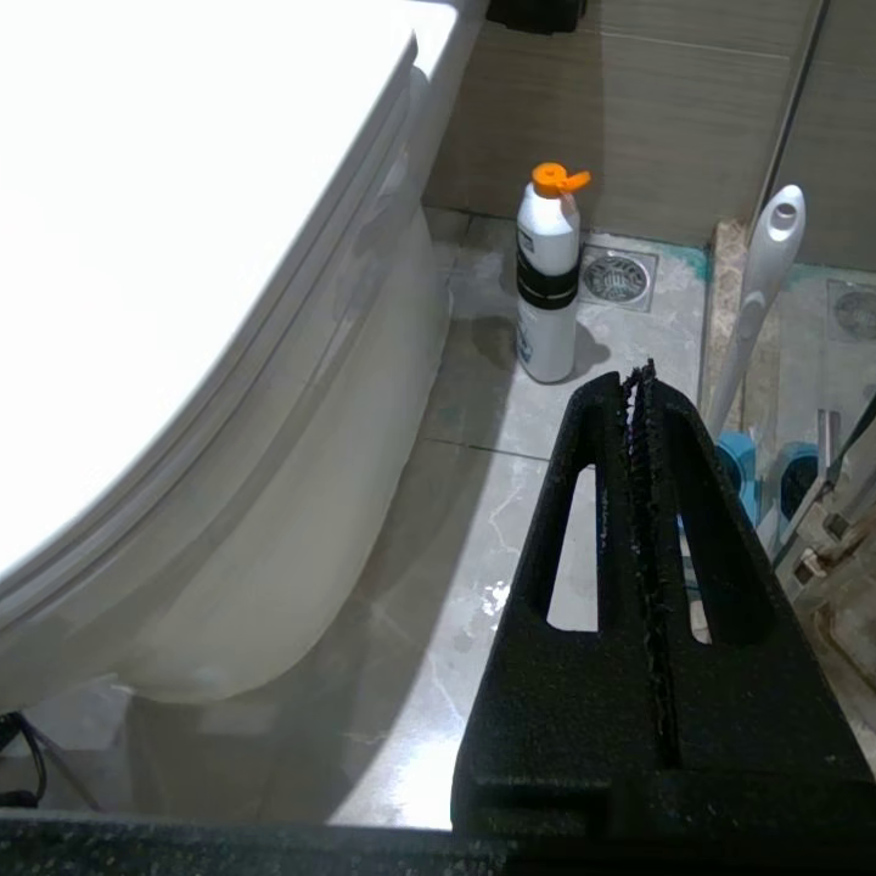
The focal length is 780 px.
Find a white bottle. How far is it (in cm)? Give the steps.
Pixel: (549, 214)
Edges: (518, 270), (578, 275)
Span in pixels = √((578 - 518)² + (275 - 270)²) = 60 px
Actual span ≈ 6.1 cm
Depth = focal length × actual span / span in pixels = 780 × 6.1 / 60 = 79.3 cm
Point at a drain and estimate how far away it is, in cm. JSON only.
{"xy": [863, 308], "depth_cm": 46.1}
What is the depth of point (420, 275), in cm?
81.8
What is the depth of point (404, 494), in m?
0.838
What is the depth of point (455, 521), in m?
0.824
